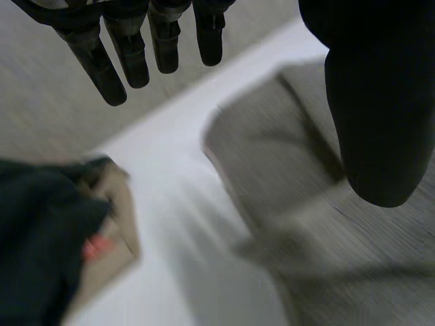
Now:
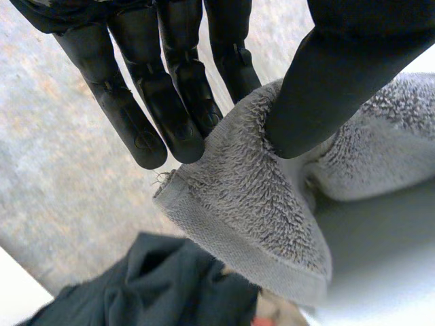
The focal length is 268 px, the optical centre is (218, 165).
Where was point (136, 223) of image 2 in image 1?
[23, 144]
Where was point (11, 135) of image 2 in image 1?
out of view
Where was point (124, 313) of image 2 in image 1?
out of view
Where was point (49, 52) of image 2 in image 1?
out of view
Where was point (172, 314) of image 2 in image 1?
out of view
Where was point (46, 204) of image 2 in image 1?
out of view
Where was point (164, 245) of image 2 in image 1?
[3, 171]
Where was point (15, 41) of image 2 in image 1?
out of view
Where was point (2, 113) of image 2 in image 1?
out of view
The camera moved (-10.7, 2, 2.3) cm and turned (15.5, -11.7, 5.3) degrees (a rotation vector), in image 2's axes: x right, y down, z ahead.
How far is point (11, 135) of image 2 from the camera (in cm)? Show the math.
Same point in image 1: out of view, so can't triangulate
Depth by eye ≈ 52.0 cm
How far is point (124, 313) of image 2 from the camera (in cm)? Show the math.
Same point in image 1: out of view, so can't triangulate
Depth by eye ≈ 26.9 cm
